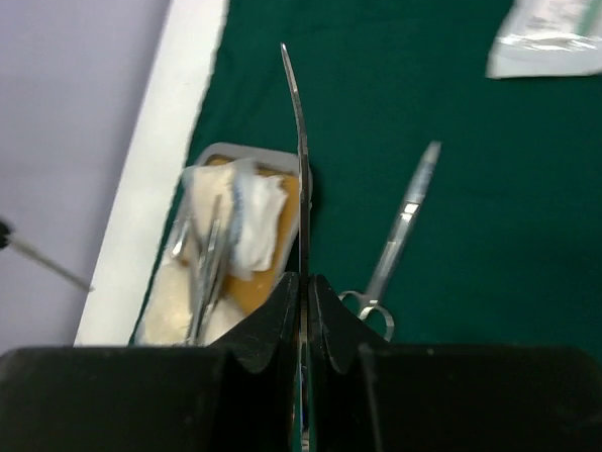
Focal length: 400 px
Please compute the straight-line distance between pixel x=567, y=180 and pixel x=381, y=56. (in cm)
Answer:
They're about 16.1 centimeters apart.
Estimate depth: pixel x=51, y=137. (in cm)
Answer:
Close to 58.2 centimeters.
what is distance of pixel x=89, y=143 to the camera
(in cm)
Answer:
Close to 61.7 centimeters.
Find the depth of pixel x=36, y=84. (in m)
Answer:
Depth: 0.557 meters.
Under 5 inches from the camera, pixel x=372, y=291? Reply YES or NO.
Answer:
NO.
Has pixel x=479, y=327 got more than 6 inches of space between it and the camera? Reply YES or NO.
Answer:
YES.
